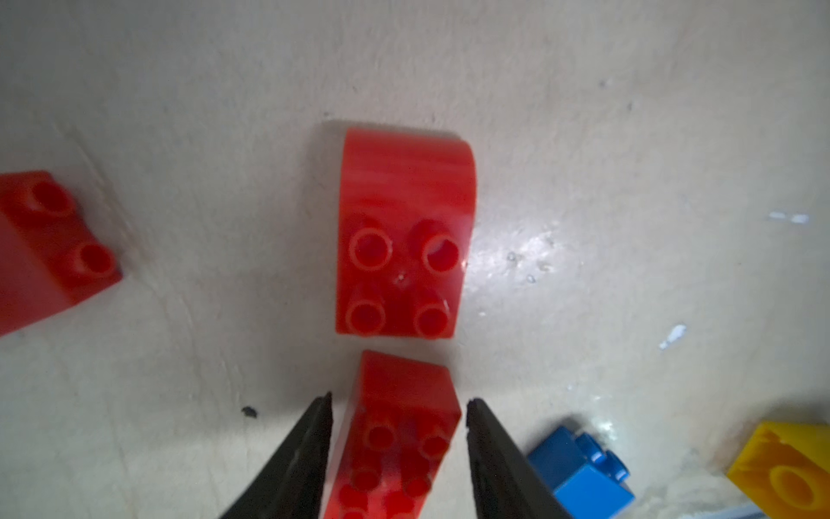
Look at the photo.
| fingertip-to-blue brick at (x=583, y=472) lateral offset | right 0.067 m |
